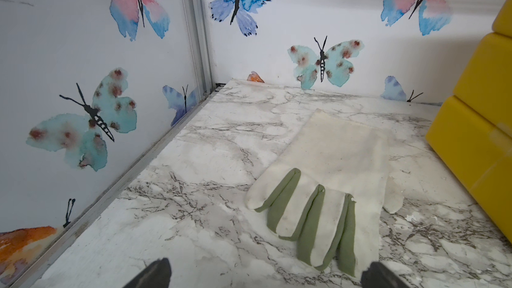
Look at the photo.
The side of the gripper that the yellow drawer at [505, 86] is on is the right.
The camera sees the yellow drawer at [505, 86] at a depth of 216 millimetres.
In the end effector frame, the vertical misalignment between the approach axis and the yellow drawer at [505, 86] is 50 millimetres up.
